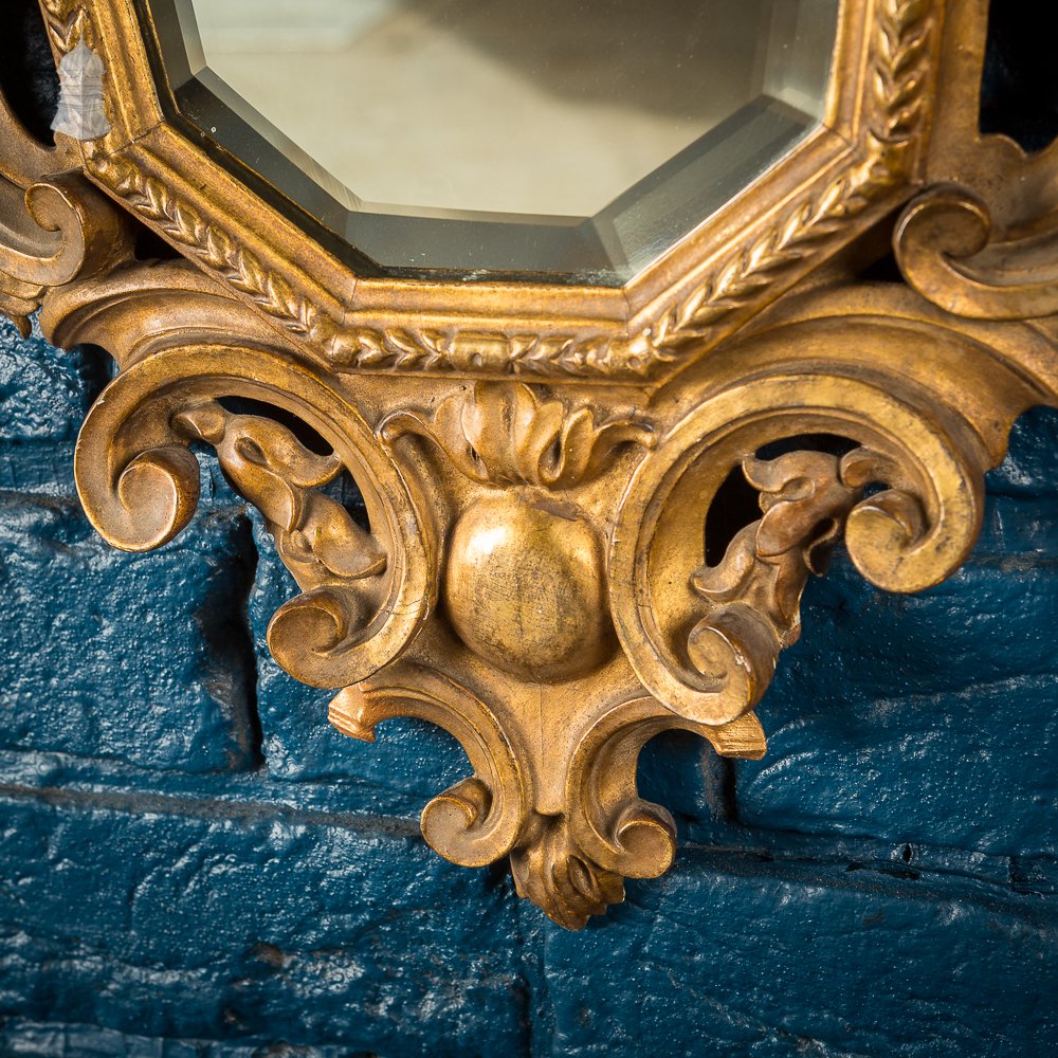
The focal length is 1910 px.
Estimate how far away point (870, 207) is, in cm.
44.9
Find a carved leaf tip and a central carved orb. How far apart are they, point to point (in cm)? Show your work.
Carved leaf tip: at (521, 437), depth ≈ 49.9 cm
Central carved orb: at (529, 587), depth ≈ 51.6 cm
Gap across the image ≈ 4.0 cm
Depth gap = 51.6 − 49.9 = 1.7 cm
Distance = √(gap across the image² + depth gap²) = √(4.0² + 1.7²) = 4.3 cm
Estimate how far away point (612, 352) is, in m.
0.48
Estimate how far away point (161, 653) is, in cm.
62.3
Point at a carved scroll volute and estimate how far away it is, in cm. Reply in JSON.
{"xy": [803, 493], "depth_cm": 48.6}
